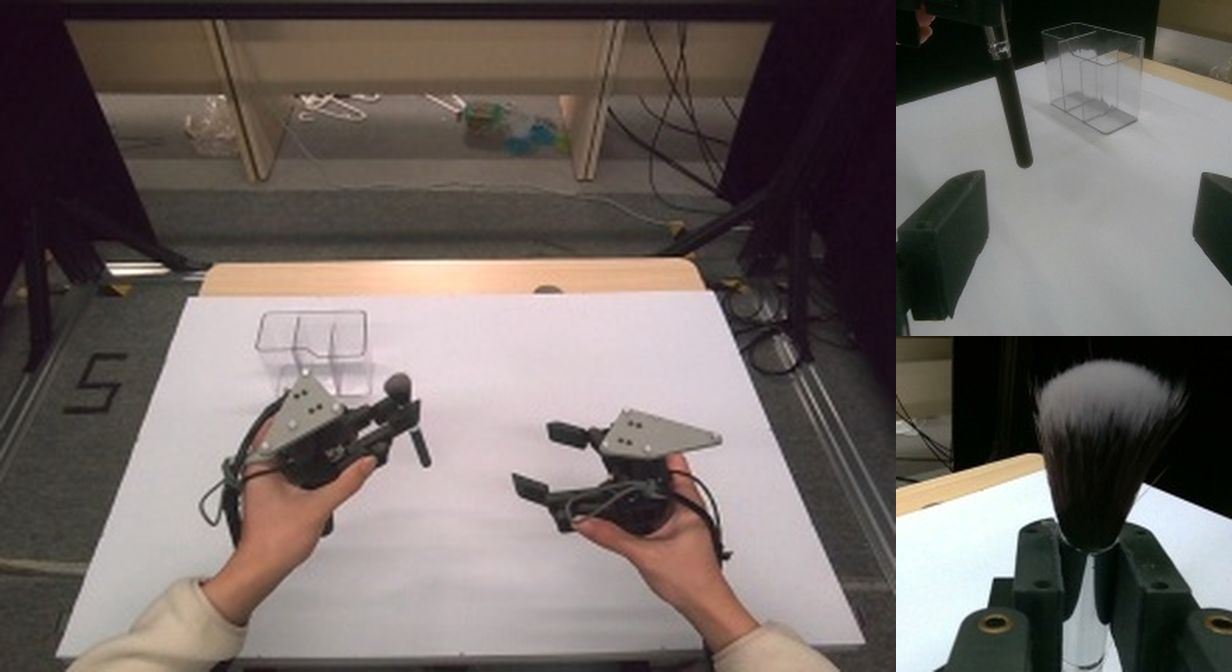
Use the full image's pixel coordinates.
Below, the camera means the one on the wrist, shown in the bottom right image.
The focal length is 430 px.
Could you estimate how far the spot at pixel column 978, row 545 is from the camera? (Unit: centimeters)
42.4 centimeters.
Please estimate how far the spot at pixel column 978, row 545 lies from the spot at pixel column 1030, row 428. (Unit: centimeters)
The distance is about 115.9 centimeters.
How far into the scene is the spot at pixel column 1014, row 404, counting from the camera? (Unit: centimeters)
About 146.7 centimeters from the camera.
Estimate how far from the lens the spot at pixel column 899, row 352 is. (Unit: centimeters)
165.8 centimeters, roughly.
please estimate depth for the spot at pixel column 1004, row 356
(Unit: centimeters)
Its depth is about 143.2 centimeters.
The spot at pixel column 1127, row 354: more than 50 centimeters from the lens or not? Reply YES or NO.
YES
